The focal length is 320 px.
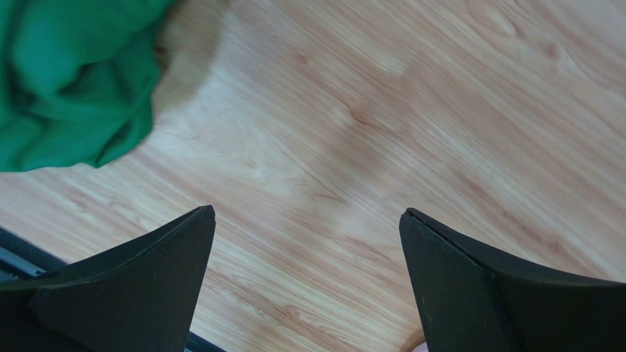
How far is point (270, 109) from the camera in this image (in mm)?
247

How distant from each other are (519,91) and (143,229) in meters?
0.324

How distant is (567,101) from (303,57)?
8.03 inches

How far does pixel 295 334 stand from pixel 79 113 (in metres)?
0.252

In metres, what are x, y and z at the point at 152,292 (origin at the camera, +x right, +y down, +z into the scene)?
(-0.047, 0.034, 0.092)

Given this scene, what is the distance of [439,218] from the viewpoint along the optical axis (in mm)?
270

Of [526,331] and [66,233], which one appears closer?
[526,331]

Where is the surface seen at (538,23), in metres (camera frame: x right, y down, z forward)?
(0.162, -0.110, 0.232)

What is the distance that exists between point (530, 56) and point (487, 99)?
0.135 ft

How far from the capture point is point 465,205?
0.268m

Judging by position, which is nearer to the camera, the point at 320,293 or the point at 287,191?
the point at 287,191

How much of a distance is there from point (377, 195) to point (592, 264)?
20.0cm

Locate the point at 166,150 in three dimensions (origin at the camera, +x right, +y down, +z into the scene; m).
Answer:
(-0.118, -0.021, 0.255)

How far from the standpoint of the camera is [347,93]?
0.802ft

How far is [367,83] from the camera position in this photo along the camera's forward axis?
242 millimetres

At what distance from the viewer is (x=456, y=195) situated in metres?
0.265

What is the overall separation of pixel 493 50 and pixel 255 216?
0.223 metres

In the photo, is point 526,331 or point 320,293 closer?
point 526,331

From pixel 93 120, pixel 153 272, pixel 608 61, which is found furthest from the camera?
pixel 608 61

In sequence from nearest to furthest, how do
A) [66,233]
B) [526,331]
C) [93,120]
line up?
[526,331]
[93,120]
[66,233]

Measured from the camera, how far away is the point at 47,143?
8.53 inches

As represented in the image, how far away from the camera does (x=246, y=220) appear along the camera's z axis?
0.889ft

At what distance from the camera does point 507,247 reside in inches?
10.93
